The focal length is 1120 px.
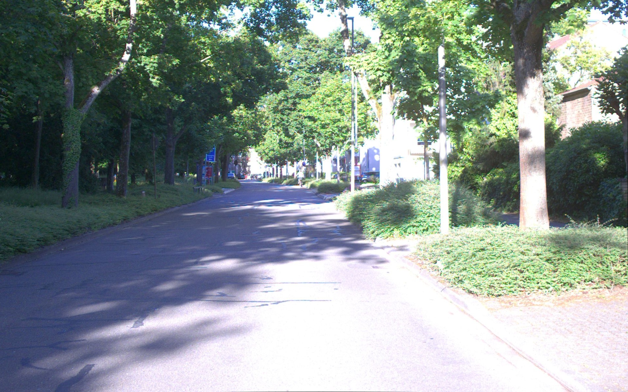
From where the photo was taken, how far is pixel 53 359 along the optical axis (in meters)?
9.57

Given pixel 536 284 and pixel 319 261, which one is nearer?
pixel 536 284

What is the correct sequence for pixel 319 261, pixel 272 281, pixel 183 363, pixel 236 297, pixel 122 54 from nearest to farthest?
pixel 183 363, pixel 236 297, pixel 272 281, pixel 319 261, pixel 122 54

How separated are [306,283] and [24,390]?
312 inches

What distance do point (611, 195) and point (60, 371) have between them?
20.5 m

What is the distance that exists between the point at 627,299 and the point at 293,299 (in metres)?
4.07

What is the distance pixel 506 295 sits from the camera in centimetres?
1292

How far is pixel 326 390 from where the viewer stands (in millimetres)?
8115

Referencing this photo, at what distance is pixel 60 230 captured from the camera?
951 inches

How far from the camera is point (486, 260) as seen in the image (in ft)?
46.4

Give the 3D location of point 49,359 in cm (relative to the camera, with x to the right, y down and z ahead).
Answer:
(-225, 143, 961)

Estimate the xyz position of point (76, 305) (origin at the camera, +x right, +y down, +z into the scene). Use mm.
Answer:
(-2848, 1368, 13538)

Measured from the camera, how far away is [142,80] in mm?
44139

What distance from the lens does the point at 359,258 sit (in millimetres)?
20494

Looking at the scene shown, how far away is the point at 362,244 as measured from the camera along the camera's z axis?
24.1m

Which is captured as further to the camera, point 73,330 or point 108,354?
point 73,330

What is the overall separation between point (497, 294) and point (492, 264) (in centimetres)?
95

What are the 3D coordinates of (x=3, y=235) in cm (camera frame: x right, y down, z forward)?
(-543, 76, 1974)

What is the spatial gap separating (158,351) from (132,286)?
19.0 feet

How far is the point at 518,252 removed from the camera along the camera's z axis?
14.1 metres

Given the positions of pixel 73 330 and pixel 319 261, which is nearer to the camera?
pixel 73 330

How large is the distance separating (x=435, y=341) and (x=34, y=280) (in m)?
8.29

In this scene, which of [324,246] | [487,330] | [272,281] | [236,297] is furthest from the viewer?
[324,246]
